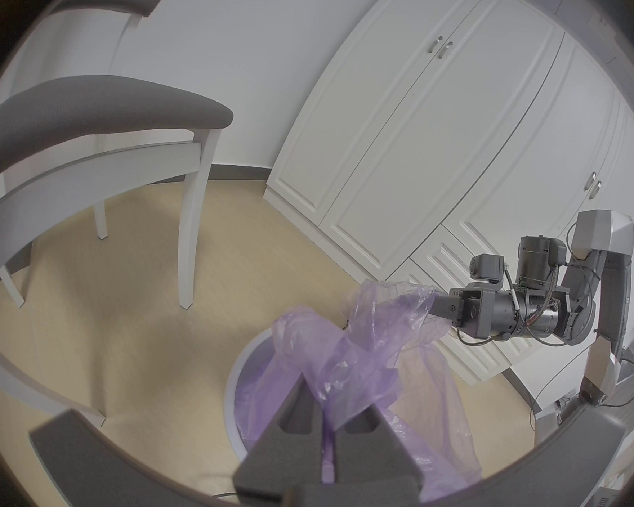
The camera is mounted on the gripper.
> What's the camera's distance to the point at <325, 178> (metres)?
roughly 0.806 m
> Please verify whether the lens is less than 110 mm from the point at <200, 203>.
no
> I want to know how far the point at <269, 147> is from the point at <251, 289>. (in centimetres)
roughly 91.8 cm
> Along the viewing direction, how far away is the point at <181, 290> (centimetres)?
roughly 36.6 cm
